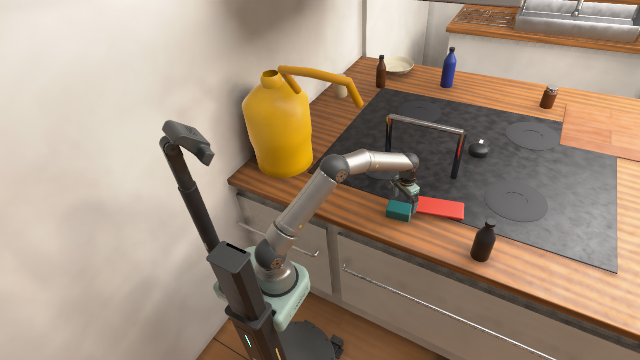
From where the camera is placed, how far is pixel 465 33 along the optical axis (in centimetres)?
318.1

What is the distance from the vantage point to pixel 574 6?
10.230 feet

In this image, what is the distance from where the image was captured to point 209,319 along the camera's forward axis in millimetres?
2125

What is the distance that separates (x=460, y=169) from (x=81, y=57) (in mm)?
1617

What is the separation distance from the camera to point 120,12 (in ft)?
3.90

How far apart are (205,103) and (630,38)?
3069 mm

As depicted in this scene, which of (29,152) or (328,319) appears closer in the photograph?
(29,152)

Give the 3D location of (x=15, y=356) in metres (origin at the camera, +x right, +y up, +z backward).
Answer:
(-1.015, -0.588, -1.212)

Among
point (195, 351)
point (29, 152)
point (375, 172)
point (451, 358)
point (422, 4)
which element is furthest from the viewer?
point (422, 4)

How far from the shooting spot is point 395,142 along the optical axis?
6.577 ft

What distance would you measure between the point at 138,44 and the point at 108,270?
2.846 ft

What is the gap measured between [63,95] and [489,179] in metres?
1.73

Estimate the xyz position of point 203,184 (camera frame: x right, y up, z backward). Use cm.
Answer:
(-56.3, -2.2, -175.6)

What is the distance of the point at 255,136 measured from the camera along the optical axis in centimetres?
173.1

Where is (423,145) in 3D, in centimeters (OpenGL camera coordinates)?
(55.9, 18.6, -196.5)

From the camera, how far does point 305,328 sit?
196.0cm

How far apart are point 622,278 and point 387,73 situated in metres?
1.81

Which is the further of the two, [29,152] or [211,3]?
[211,3]

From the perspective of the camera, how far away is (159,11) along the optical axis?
1304 mm

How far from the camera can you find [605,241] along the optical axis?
142.3cm

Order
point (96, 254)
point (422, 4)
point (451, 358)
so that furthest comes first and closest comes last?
point (422, 4) → point (451, 358) → point (96, 254)

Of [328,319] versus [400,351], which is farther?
[328,319]

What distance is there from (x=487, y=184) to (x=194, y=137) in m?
1.35
